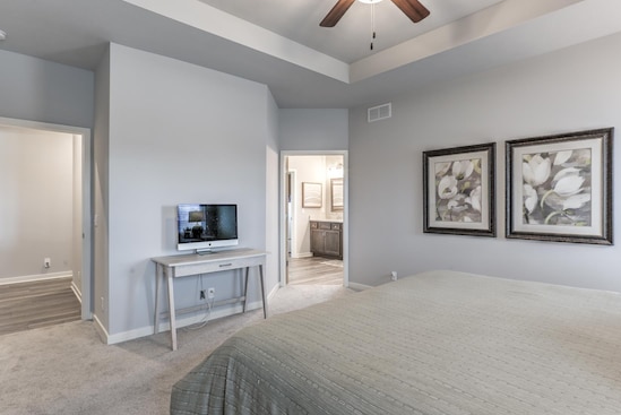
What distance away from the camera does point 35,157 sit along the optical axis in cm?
566

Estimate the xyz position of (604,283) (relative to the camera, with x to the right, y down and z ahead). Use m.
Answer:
(2.45, 0.63, 2.77)

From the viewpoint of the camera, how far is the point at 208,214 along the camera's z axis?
3.53m

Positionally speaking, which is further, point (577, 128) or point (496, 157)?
point (496, 157)

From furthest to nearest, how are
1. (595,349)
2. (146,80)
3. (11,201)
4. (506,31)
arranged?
(11,201), (146,80), (506,31), (595,349)

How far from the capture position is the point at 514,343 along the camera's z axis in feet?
4.22

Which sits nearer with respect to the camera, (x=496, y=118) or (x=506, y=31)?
(x=506, y=31)

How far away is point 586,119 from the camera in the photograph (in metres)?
2.86

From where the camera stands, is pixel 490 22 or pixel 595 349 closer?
pixel 595 349

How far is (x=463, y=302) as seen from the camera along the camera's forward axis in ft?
6.05

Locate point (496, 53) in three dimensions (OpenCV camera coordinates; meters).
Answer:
(1.73, -1.43, 3.11)

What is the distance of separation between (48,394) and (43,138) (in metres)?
4.83

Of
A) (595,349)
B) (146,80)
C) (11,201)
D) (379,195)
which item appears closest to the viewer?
(595,349)

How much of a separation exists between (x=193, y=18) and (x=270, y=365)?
2724 mm

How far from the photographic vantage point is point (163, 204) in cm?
341

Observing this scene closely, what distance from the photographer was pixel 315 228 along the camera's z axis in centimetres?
811

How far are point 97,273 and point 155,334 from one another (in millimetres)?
929

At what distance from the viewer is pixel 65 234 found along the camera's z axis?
589 centimetres

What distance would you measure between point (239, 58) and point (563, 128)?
10.1 feet

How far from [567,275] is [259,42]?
3.49m

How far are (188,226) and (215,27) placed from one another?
5.92 ft

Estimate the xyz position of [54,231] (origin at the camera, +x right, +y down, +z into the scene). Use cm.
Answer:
(-415, 38, 582)

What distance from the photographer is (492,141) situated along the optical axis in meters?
3.47
